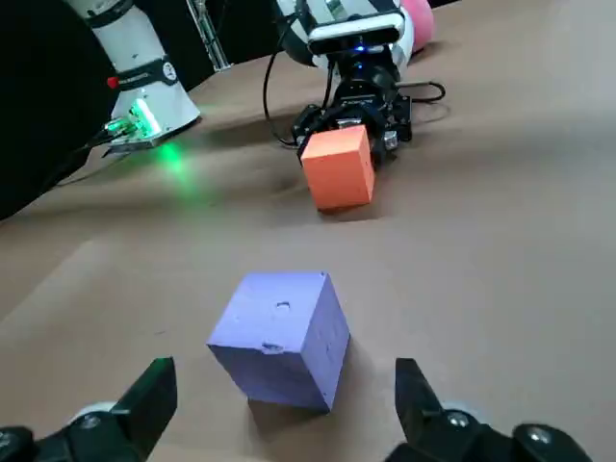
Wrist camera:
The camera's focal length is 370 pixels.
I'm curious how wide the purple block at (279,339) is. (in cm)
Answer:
8.6 centimetres
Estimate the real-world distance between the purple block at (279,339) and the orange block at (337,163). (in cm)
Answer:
21.3 centimetres
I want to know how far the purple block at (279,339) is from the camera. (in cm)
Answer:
19.8 centimetres
